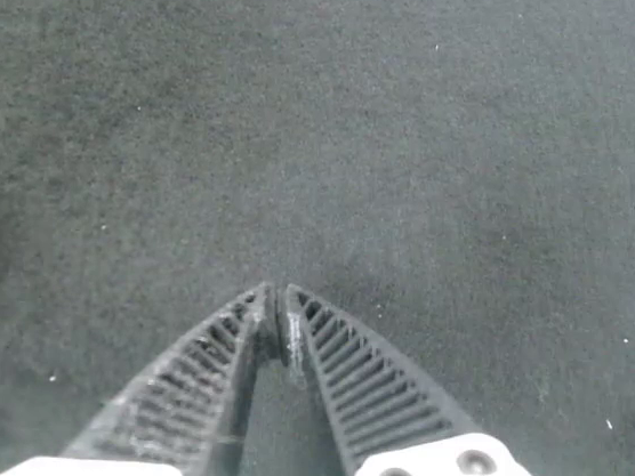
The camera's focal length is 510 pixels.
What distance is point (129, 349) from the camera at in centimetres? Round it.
About 16 centimeters
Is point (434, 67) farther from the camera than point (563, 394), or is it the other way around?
Point (434, 67)
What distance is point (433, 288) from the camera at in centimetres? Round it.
About 18 centimeters
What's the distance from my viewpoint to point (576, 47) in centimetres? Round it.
About 23 centimeters
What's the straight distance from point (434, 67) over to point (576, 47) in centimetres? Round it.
About 7 centimeters
